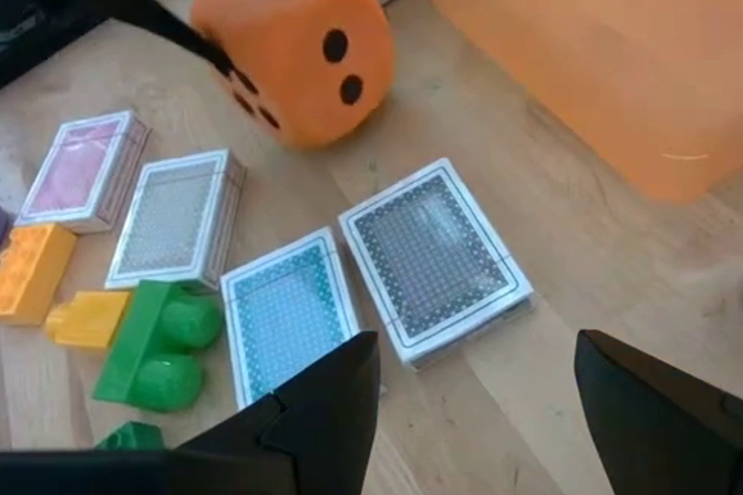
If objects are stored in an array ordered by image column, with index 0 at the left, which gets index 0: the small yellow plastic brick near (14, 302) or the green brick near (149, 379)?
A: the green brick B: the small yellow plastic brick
B
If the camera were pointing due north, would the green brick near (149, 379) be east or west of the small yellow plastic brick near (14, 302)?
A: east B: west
A
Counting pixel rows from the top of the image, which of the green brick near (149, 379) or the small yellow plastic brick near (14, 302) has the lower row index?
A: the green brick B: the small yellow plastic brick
B
